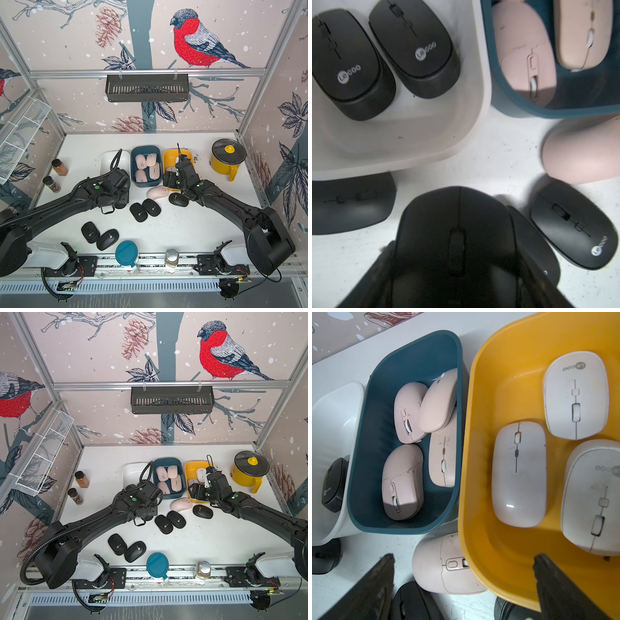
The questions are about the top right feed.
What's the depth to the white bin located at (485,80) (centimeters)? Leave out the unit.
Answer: 12.0
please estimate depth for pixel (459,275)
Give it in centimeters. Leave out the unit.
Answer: 6.8
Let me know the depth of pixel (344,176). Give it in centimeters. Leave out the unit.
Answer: 10.7
